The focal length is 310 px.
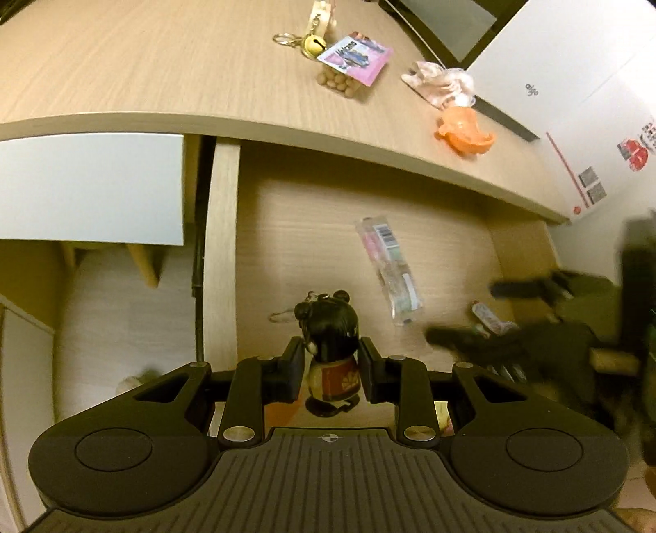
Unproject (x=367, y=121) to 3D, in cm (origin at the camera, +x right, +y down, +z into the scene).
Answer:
(2.8, -11.1, 20.9)

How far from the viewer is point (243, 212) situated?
27.6 centimetres

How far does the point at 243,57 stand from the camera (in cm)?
18.8

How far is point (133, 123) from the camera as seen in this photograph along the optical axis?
14.2 centimetres

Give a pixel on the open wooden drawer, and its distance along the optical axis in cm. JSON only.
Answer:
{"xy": [312, 230], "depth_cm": 30.0}

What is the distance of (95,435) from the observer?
0.155ft

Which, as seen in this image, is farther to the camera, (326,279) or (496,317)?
(496,317)

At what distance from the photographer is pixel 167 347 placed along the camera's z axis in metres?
0.779

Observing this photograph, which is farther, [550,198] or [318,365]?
[550,198]

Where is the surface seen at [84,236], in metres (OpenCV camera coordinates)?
(-0.244, -0.033, 0.231)

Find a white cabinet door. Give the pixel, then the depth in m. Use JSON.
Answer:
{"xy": [90, 189], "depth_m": 0.178}

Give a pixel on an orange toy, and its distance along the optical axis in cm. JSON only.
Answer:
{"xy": [465, 131], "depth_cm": 23.5}

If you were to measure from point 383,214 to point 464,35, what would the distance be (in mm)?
254

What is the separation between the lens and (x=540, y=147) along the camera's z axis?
14.70 inches

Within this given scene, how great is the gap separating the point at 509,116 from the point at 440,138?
0.201m

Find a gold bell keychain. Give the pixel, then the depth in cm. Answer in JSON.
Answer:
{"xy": [310, 43], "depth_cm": 21.2}

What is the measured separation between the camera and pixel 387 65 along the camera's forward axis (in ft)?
0.888

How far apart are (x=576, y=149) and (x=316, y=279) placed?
1.365 feet

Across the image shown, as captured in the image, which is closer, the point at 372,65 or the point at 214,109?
the point at 214,109

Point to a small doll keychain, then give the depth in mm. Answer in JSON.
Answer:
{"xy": [330, 328], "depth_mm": 124}

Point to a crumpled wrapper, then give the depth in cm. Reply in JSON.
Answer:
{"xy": [439, 82], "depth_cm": 24.2}

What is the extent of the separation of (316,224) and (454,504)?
11.08 inches

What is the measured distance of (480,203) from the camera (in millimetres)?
447
